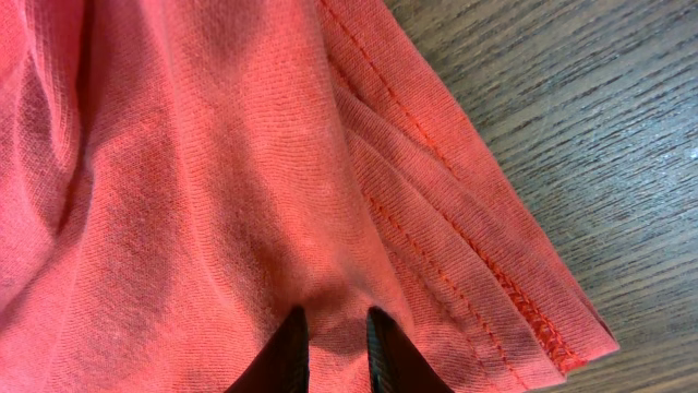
How far are the gripper fingertips from the red cloth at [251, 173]? In cm, please.

4.7

